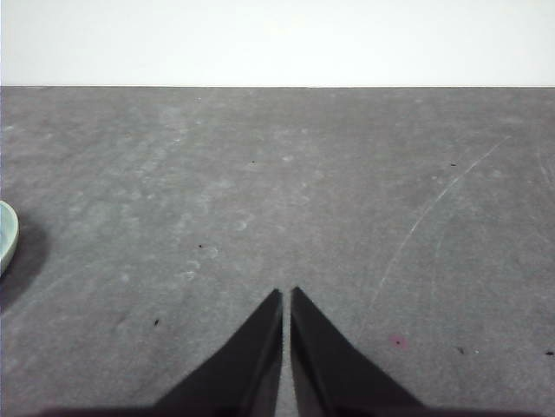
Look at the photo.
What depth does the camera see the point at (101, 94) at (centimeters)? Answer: 67.8 centimeters
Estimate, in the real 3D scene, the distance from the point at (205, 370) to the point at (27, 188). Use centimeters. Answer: 42.7 centimeters
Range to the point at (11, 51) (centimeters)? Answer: 68.7 centimeters
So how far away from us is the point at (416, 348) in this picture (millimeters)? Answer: 242 millimeters
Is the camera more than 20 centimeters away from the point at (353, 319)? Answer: yes
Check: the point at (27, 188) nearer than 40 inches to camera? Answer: yes
